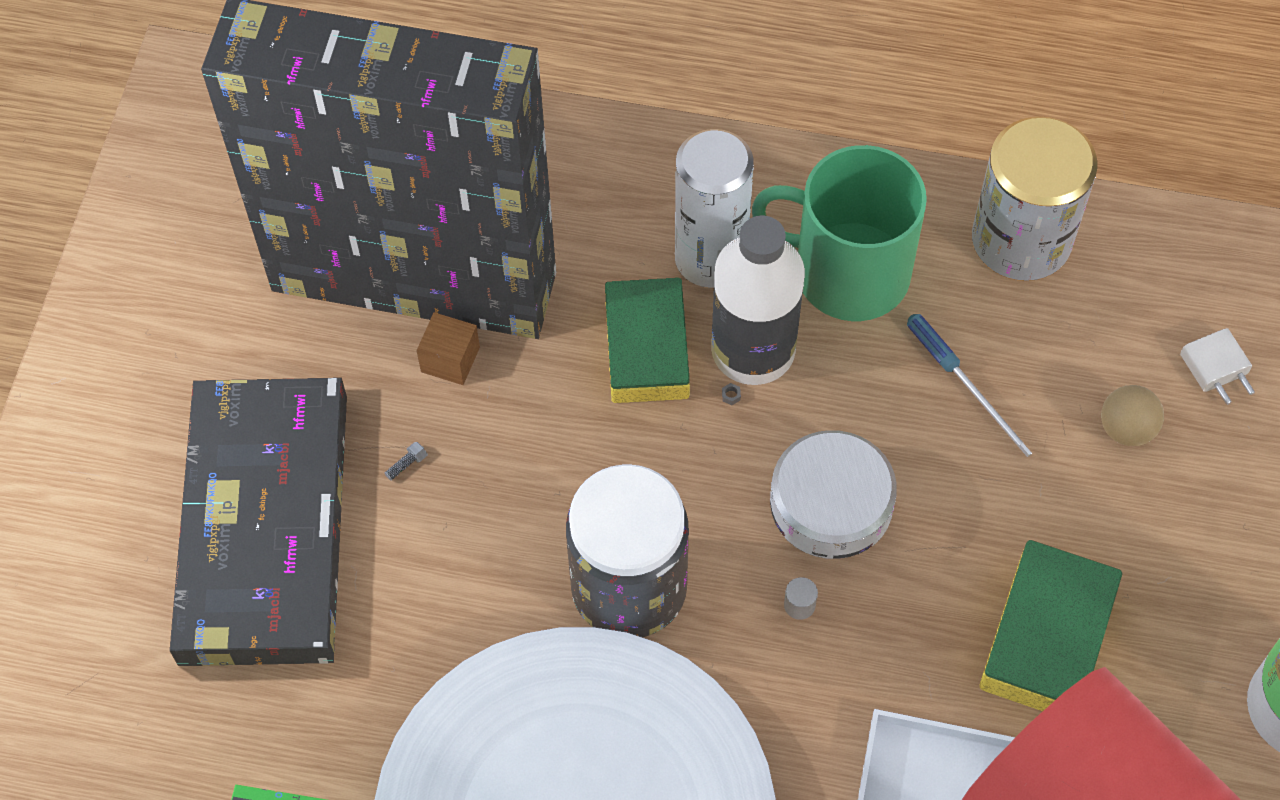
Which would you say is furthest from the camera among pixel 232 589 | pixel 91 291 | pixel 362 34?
pixel 91 291

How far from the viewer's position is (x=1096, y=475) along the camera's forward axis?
1501 mm

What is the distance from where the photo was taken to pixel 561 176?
161.9cm

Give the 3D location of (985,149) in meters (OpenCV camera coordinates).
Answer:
(0.407, -0.295, 2.534)

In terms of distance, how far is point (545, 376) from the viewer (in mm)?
1541

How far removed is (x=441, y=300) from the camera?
1532mm

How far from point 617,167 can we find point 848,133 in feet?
3.18

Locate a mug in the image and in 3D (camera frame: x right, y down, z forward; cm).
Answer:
(860, 213), at (16.2, -13.7, 158.0)

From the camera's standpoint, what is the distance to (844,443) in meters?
1.48

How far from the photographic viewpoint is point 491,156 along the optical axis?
4.431 ft

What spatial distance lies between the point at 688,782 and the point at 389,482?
11.83 inches

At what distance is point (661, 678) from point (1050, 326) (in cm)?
39.4

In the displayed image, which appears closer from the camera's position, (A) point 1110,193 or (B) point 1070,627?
(B) point 1070,627

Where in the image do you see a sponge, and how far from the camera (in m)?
[647, 340], 1.521 m

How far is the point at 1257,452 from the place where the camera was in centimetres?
150.9

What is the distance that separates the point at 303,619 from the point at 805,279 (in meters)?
0.43

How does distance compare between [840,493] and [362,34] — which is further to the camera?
[840,493]

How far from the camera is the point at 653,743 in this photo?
1.41 m

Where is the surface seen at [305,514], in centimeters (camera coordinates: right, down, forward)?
(-22.7, 7.8, 145.9)
